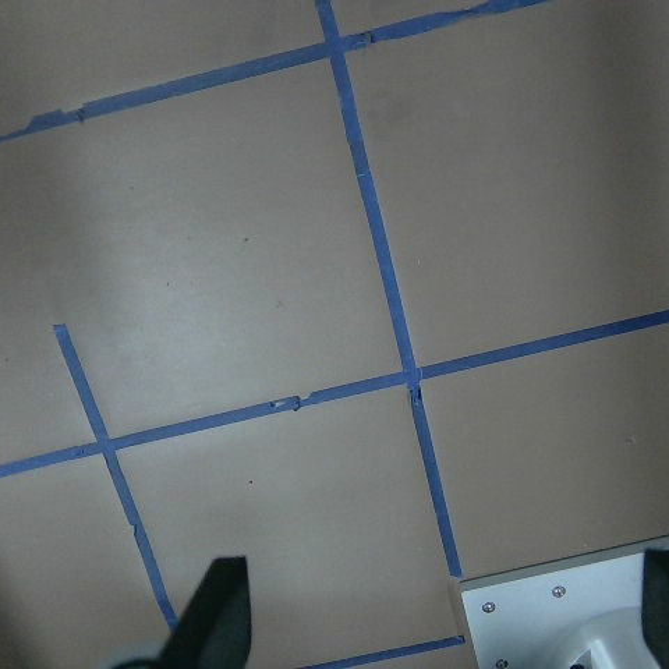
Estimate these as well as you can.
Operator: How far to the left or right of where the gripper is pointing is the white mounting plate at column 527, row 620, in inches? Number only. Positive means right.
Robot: +4.0
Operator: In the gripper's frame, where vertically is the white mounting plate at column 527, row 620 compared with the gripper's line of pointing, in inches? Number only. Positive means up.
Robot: -9.0
